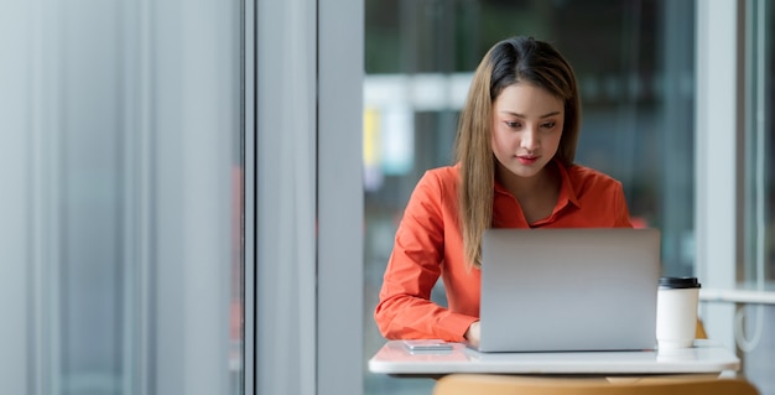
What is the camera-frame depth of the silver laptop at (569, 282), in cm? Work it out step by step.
Edges: (479, 289), (657, 289)
True size across the view ≈ 31.6 cm
Apparent size = 657 - 479 = 178 px
Focal length ≈ 1670 px
Depth = focal length * true size / apparent size = 1670 * 31.6 / 178 = 296.5 cm
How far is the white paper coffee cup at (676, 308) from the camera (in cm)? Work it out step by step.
Edges: (679, 277), (676, 348)
True size across the view ≈ 13.1 cm
Apparent size = sqrt((679 - 676)^2 + (348 - 277)^2) = 71 px
Depth = focal length * true size / apparent size = 1670 * 13.1 / 71 = 308.1 cm
